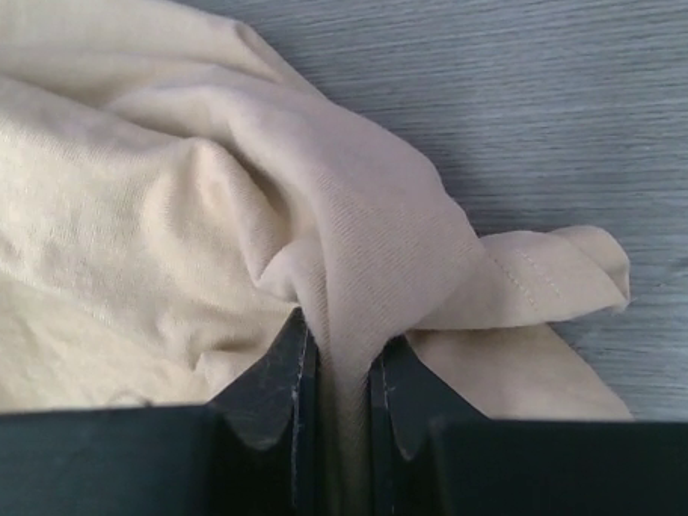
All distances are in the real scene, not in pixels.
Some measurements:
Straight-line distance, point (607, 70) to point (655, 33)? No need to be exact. Roughly 2 centimetres
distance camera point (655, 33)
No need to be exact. Roughly 20 centimetres
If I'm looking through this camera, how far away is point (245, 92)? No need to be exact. Roughly 21 centimetres
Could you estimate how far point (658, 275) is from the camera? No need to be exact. Roughly 20 centimetres
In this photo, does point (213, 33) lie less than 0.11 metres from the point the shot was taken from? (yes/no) No
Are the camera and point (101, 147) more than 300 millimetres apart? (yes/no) No
